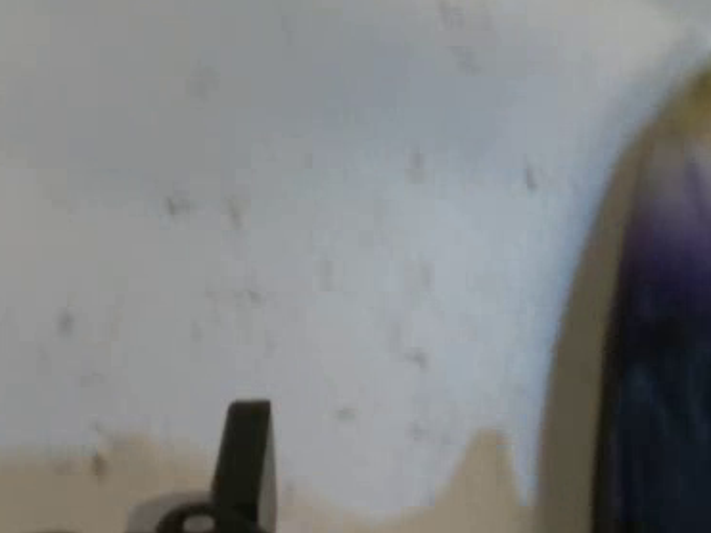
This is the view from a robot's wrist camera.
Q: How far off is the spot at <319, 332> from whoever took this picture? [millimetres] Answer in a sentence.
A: The camera sees the spot at <319, 332> at a depth of 294 millimetres.
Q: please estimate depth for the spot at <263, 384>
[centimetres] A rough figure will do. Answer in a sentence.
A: Looking through the camera, the spot at <263, 384> is about 29 centimetres away.
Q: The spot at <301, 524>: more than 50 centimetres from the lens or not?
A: no
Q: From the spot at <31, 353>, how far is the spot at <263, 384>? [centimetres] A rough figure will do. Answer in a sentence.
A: The real-world distance between the spot at <31, 353> and the spot at <263, 384> is approximately 6 centimetres.
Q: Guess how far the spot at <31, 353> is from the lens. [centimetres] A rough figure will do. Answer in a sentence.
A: The distance from the camera to the spot at <31, 353> is 29 centimetres.
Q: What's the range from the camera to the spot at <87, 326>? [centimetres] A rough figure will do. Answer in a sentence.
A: The distance between the lens and the spot at <87, 326> is 29 centimetres.
